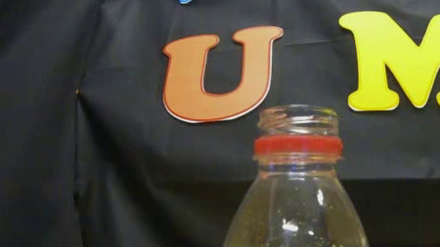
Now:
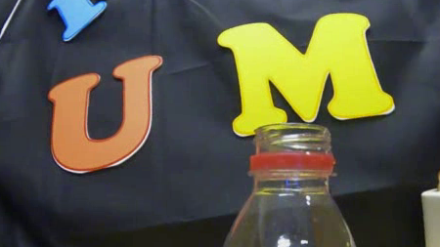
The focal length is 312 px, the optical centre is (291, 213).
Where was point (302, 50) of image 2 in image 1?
[417, 42]
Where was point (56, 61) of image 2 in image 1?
[172, 19]
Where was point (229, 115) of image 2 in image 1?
[345, 90]
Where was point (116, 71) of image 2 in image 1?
[237, 36]
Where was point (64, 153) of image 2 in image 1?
[176, 103]
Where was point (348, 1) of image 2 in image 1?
out of view
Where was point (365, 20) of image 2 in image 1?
out of view
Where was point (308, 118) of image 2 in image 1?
[418, 104]
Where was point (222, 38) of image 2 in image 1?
[343, 20]
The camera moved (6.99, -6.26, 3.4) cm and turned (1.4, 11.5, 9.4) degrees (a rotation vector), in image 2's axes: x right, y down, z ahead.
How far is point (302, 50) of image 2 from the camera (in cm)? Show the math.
Match in image 1: (417, 42)
Lens distortion: too large to triangulate
Depth by eye ≈ 58.6 cm
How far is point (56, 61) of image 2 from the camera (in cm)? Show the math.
Match in image 1: (172, 19)
Lens distortion: too large to triangulate
Depth by eye ≈ 54.5 cm
